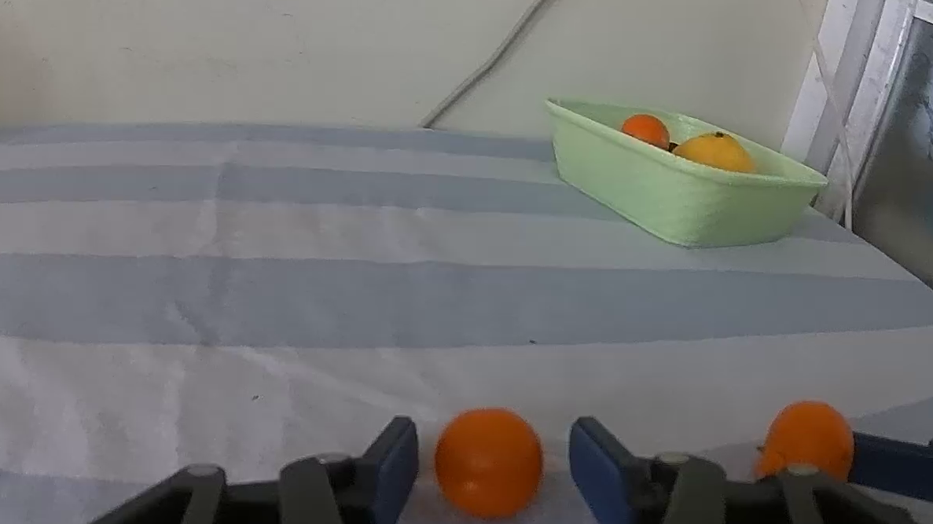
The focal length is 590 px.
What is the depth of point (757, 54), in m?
0.553
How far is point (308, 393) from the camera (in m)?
0.178
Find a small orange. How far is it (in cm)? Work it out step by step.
Pixel: (488, 463)
Opposite edges: (433, 463), (543, 463)
Size in pixels = 543 - 433 = 110 px
Actual size ~ 2.8 cm
Depth = focal length * actual size / size in pixels = 590 * 2.8 / 110 = 15.0 cm
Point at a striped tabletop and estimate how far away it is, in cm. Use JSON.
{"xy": [252, 305], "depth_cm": 20.9}
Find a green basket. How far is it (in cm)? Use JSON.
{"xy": [692, 211], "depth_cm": 32.1}
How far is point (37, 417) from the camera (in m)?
0.136
